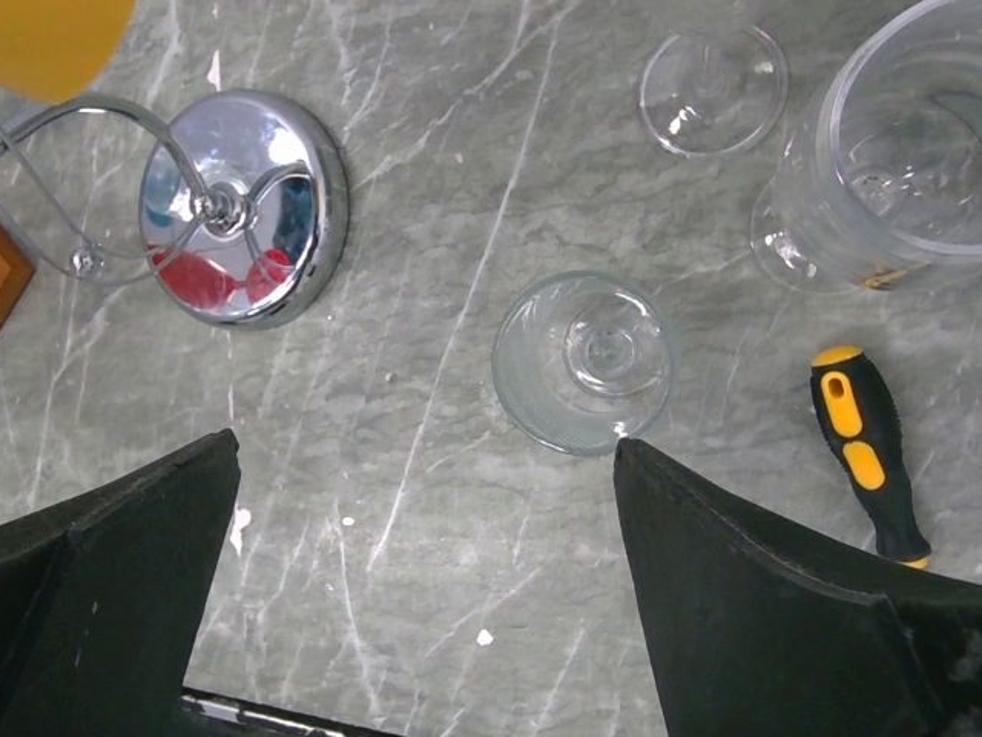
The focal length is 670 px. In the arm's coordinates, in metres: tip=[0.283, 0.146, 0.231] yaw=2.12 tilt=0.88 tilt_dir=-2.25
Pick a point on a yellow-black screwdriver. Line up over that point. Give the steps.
Yellow-black screwdriver: pixel (869, 453)
Where the gripper would land: (599, 378)
Error right in the picture: about 0.122 m
Error up in the picture: about -0.027 m
Picture right, in the arm's axes = (cos(yaw), sin(yaw)) = (cos(2.12), sin(2.12)) = (-0.522, 0.853)
Picture up, in the arm's axes = (-sin(yaw), cos(yaw)) = (-0.853, -0.522)
Move = error right * picture right + error up * picture up = 0.122 * (-0.522, 0.853) + (-0.027) * (-0.853, -0.522) = (-0.041, 0.118) m
Target = tip + move = (0.283, 0.146) + (-0.041, 0.118) = (0.242, 0.264) m
Distance to move = sqrt((-0.041)^2 + 0.118^2) = 0.125 m
Lined up before the move (within 0.02 m)? 0.125 >= 0.02, so no
